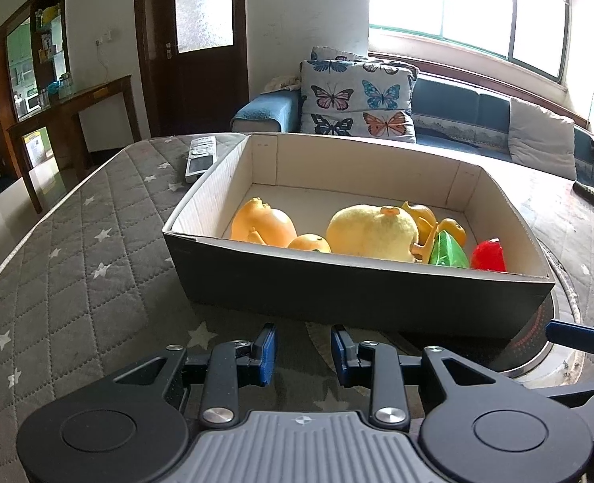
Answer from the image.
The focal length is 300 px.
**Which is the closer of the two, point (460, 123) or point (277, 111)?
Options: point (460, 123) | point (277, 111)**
point (277, 111)

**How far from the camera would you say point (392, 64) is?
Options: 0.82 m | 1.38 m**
1.38 m

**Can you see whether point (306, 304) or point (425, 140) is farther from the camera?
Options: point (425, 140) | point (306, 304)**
point (425, 140)

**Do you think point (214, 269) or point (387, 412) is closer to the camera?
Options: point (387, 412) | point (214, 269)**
point (387, 412)

